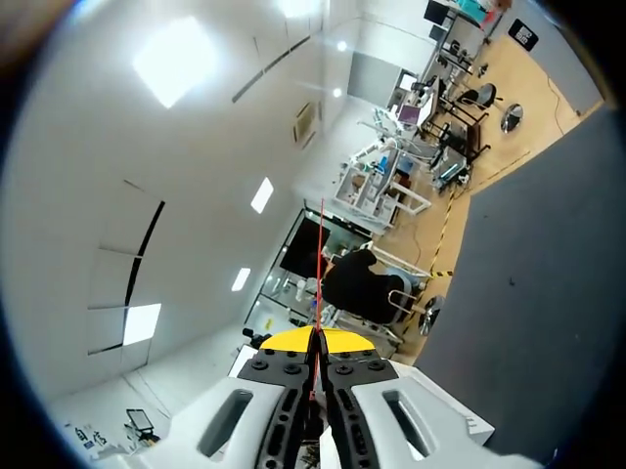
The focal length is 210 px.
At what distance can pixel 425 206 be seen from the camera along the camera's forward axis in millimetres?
2739

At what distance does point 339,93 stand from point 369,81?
2.971ft

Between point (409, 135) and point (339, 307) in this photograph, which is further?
point (409, 135)

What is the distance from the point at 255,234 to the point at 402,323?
3.339m

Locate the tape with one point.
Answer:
[320,265]

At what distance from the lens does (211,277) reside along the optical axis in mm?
3179

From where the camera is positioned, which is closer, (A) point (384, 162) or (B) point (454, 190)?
(B) point (454, 190)

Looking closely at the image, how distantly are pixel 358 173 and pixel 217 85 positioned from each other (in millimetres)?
3787

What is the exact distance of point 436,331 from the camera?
37.1 centimetres

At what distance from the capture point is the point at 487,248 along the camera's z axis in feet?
1.059

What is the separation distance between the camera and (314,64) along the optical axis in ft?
8.530

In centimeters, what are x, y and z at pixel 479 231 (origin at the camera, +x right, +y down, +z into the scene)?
(37.7, -1.8, 37.2)

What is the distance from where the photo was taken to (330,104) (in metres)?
4.057

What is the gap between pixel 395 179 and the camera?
4.319m

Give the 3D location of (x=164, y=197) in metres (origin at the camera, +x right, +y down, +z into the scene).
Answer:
(-1.459, -0.390, 1.538)

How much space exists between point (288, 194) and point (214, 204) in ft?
8.278

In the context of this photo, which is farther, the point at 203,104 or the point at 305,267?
the point at 305,267

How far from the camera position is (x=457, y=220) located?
5.769ft
